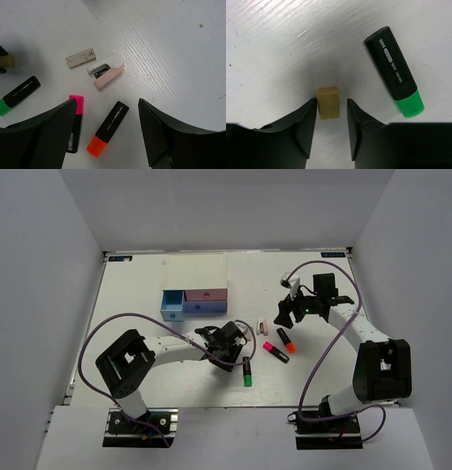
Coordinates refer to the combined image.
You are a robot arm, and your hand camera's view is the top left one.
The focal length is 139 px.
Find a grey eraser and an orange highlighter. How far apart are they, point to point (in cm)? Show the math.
Grey eraser: at (80, 57), depth ≈ 25.3 cm
Orange highlighter: at (107, 132), depth ≈ 23.8 cm
Difference across the image ≈ 14.1 cm
Depth difference = 25.3 − 23.8 = 1.5 cm
Straight-line distance = √(difference across the image² + depth difference²) = √(14.1² + 1.5²) = 14.2 cm
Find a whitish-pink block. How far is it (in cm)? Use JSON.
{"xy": [108, 71], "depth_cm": 23.2}
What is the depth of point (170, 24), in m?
0.245
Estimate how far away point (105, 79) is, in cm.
23.4
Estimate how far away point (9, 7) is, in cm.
28.9
